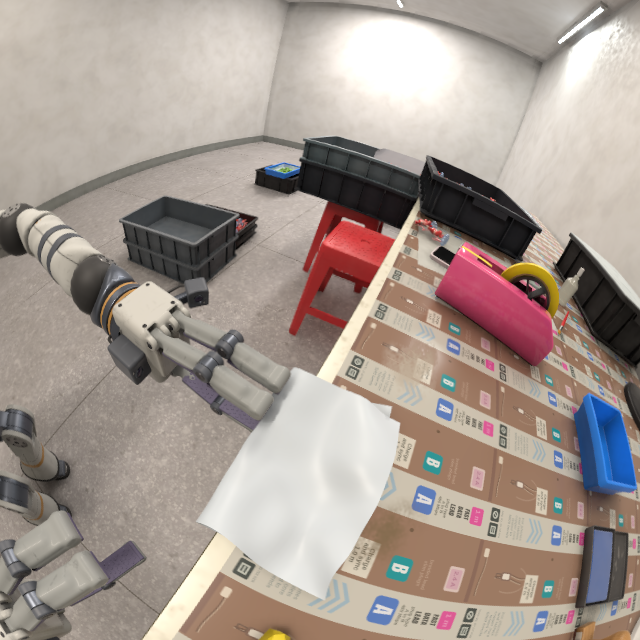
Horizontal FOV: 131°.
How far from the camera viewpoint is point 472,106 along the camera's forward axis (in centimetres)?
271.3

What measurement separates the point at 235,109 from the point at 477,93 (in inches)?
140.59

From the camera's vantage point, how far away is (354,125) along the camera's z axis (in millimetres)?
3631

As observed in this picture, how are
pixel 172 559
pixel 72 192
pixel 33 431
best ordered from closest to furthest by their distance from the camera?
pixel 33 431
pixel 172 559
pixel 72 192

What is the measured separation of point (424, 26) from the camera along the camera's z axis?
2171mm

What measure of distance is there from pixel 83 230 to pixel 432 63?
4.597m

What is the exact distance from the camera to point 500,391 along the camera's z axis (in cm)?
30.5

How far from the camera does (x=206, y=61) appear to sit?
2293mm

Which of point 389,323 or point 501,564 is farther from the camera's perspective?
point 389,323

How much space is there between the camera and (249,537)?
0.139 meters

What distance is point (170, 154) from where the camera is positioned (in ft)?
9.214

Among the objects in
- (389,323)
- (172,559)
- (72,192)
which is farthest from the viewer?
(72,192)

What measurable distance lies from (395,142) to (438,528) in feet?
14.938

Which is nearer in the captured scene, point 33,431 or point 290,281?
point 33,431

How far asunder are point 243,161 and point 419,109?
263.0 centimetres

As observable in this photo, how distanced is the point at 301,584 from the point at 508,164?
4.400 m

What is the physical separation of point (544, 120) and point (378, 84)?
244.2cm

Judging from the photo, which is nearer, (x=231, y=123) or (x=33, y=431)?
(x=33, y=431)

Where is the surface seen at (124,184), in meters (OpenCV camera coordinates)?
(-2.081, -1.443, 2.234)

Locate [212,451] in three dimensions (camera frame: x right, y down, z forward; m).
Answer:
(-0.368, 0.451, 0.841)

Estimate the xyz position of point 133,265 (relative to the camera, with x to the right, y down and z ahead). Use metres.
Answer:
(-1.115, -0.326, 1.400)

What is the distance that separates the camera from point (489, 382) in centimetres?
31.3

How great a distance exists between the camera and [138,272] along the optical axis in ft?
4.488
